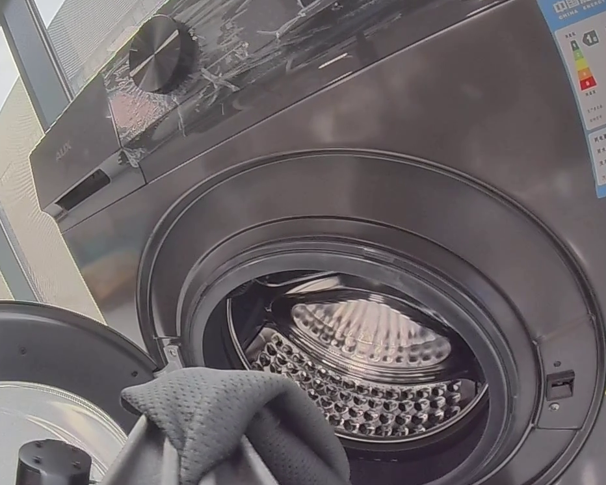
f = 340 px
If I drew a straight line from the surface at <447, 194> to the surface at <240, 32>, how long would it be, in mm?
Roughly 165 millimeters in a straight line.
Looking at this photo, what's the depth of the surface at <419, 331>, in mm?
It's about 599 millimeters away.
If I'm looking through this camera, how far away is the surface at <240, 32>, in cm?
The depth is 19.6 centimeters.
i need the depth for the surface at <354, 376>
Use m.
The camera is 0.620 meters from the surface at <354, 376>.
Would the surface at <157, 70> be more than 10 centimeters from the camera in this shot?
yes
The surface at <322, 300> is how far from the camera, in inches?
It's roughly 25.4 inches from the lens.
